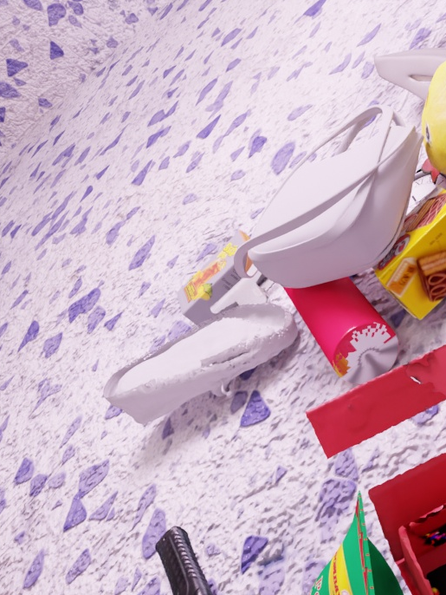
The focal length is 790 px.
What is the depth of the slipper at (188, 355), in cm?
92.5
